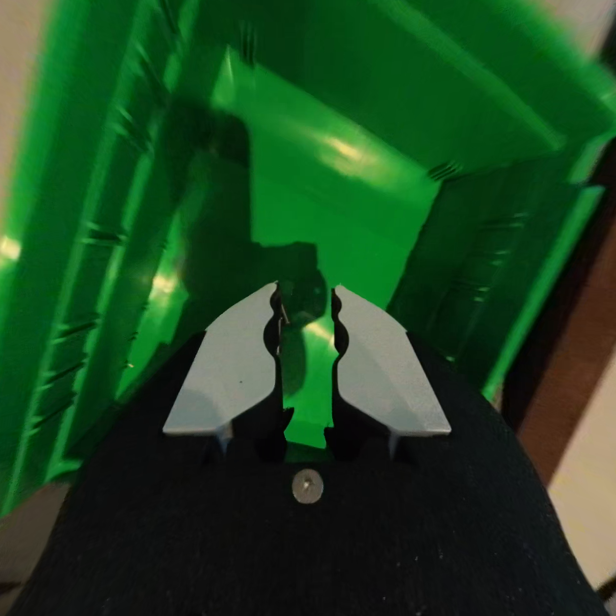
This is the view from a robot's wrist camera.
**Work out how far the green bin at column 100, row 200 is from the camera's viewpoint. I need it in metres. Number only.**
0.107

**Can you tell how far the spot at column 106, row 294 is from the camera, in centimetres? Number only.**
13.5

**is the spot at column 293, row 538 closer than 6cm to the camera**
Yes.

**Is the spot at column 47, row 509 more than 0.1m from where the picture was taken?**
Yes.

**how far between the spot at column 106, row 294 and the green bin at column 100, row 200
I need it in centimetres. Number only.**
5.1

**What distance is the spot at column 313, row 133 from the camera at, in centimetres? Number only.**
18.6

